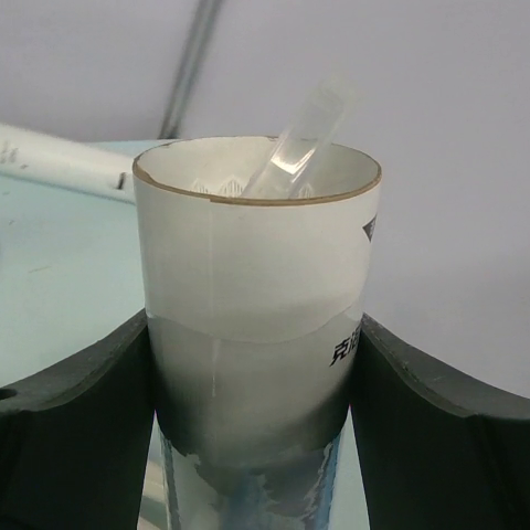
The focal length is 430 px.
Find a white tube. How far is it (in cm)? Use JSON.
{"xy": [7, 149], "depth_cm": 55.8}
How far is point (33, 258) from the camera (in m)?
0.515
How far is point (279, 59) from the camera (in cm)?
66.8
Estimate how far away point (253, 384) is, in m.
0.104
